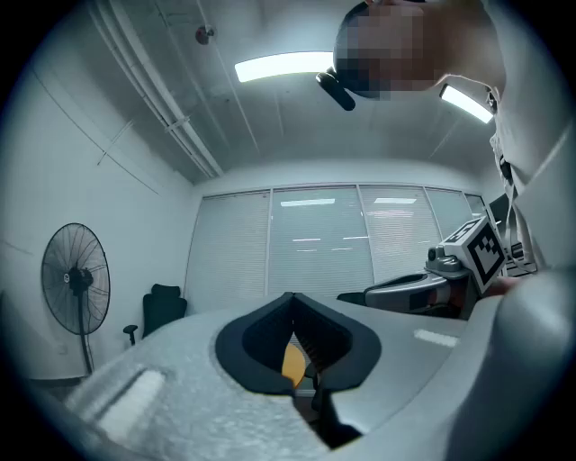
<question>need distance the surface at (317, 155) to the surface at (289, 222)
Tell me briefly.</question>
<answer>A string stretched from the surface at (317, 155) to the surface at (289, 222) would measure 1.128 m.</answer>
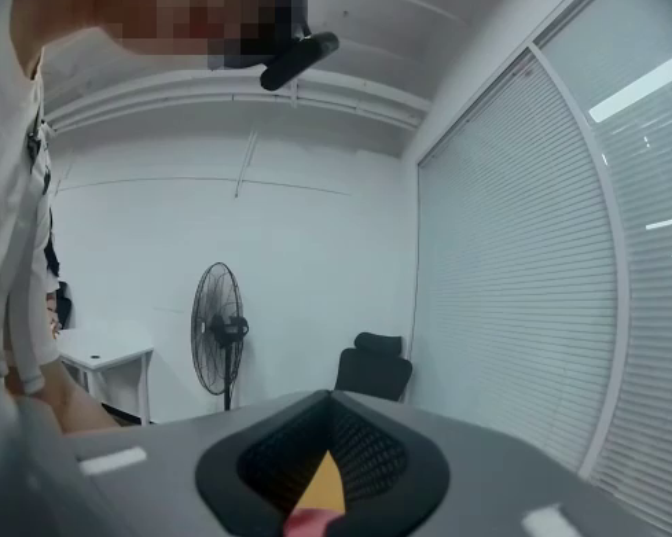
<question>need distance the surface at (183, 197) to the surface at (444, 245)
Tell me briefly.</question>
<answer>A string stretched from the surface at (183, 197) to the surface at (444, 245) would measure 1.976 m.</answer>
